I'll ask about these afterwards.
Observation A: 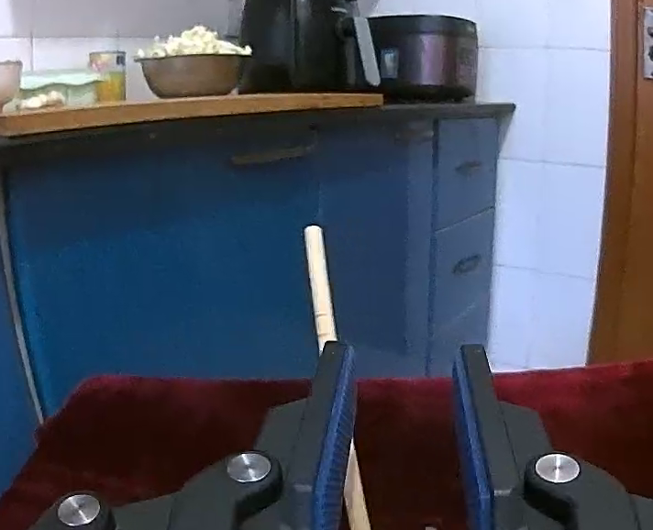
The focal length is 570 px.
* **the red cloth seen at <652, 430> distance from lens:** 0.326 m.
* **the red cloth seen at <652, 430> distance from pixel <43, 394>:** 0.537 m.
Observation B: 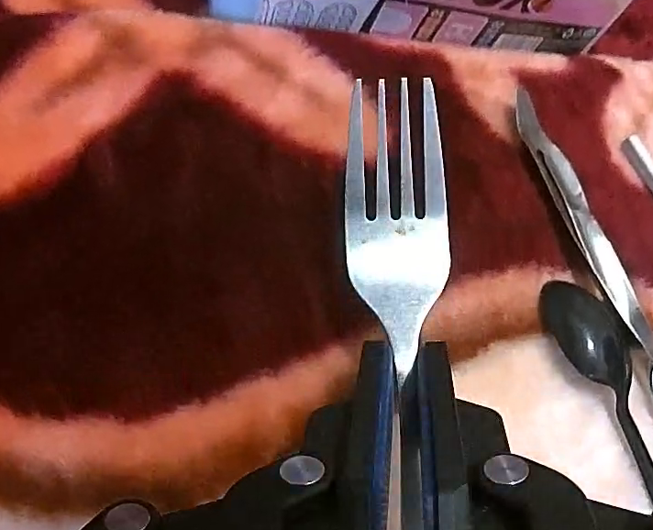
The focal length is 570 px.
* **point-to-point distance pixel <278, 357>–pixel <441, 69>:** 0.124 m.
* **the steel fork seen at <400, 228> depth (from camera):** 0.131 m.
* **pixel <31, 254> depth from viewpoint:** 0.129 m.
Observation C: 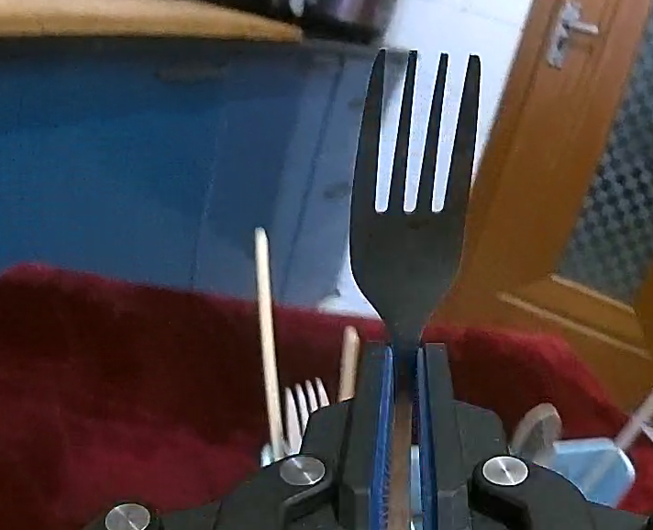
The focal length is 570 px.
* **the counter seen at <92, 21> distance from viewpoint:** 0.523 m.
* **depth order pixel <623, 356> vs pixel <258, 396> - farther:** Pixel <623, 356>.
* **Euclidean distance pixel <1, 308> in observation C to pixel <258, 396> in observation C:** 0.224 m.
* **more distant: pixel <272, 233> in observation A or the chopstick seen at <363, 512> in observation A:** Pixel <272, 233> in observation A.
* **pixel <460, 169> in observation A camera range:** 1.229 m.
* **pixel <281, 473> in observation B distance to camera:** 0.083 m.
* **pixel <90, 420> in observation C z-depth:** 0.342 m.
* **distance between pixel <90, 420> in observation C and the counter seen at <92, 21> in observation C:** 0.406 m.
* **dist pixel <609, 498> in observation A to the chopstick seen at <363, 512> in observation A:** 0.075 m.
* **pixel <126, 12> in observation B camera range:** 0.167 m.
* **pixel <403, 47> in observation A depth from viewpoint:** 1.226 m.
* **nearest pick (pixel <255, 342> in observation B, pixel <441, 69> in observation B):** Pixel <255, 342> in observation B.
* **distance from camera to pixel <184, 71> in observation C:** 0.722 m.
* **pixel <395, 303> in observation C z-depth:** 0.125 m.
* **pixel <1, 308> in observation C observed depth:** 0.410 m.
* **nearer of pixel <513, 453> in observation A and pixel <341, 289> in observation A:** Pixel <513, 453> in observation A.
